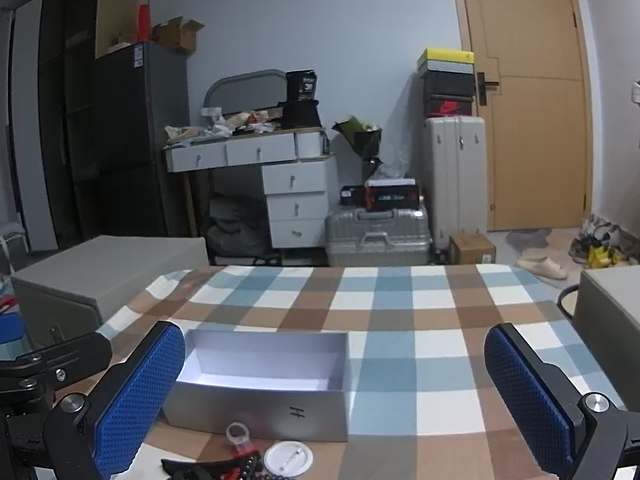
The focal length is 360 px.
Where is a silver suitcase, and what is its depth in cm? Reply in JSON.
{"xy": [361, 237], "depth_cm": 162.0}
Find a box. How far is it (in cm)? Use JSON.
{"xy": [292, 402], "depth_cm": 26.8}
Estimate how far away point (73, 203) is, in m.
2.210
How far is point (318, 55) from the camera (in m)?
2.108
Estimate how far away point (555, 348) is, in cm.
36.3
